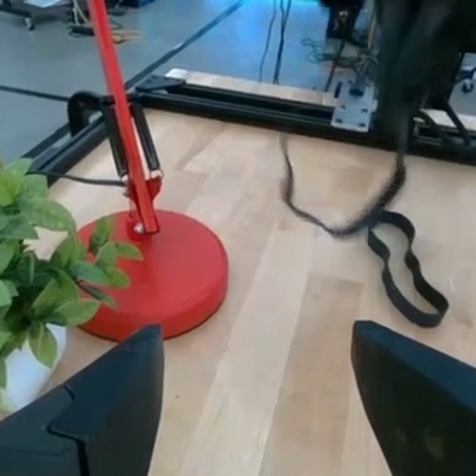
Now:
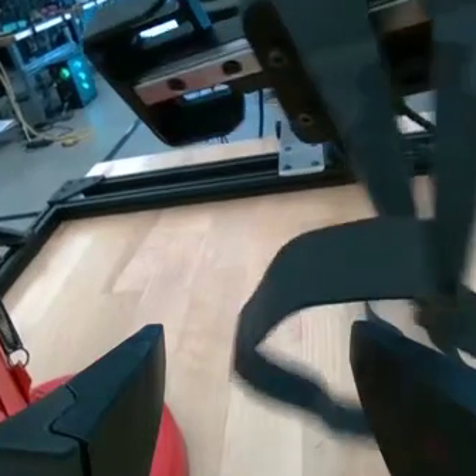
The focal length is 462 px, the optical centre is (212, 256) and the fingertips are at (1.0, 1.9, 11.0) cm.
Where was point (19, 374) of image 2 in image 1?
[152, 185]
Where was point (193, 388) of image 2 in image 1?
[237, 244]
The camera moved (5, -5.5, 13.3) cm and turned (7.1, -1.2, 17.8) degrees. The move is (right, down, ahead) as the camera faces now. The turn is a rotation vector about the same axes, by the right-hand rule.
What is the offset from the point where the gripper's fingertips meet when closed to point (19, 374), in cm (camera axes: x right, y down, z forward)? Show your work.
Match in image 1: (152, 185)
Lens distortion: small
Corrected for the turn = (152, 185) rotated by (-7.1, 1.2, -17.8) degrees = (152, 262)
Disparity in x = 152 - 19 = 133 px
Pixels from centre = 152 - 212 = -60 px
Depth = (focal length * move right - pixels from centre * move ahead) / disparity = (462 * 5 - (-60) * 13.3) / 133 = (2310 - (-798)) / 133 = 3108 / 133 = 23.4 cm
Right of the camera = (x - centre x) * depth / focal length = (19 - 212) * 23.4 / 462 = -9.8 cm
Down from the camera = (y - centre y) * depth / focal length = (374 - 256) * 23.4 / 462 = 6.0 cm
Offset = (right, down, depth) - fingertips = (-9.8, 6.0, 23.4) - (1.0, 1.9, 11.0) = (-10.8, 4.1, 12.4) cm
Between the fingers? no
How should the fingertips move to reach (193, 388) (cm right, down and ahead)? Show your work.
Match in image 1: (237, 244)
Lens distortion: small
Corrected for the turn = (237, 244) rotated by (-7.1, 1.2, -17.8) degrees = (251, 292)
Disparity in y = 292 - 388 = -96 px
Pixels from centre = 292 - 256 = 36 px
Depth = (focal length * move down - pixels from centre * move ahead) / disparity = (462 * (-5.5) - 36 * 13.3) / (-96) = (-2541 - 478.8) / (-96) = -3019.8 / (-96) = 31.5 cm
Right of the camera = (x - centre x) * depth / focal length = (193 - 212) * 31.5 / 462 = -1.3 cm
Down from the camera = (y - centre y) * depth / focal length = (388 - 256) * 31.5 / 462 = 9.0 cm
Offset = (right, down, depth) - fingertips = (-1.3, 9.0, 31.5) - (1.0, 1.9, 11.0) = (-2.3, 7.1, 20.5) cm
Between the fingers? no
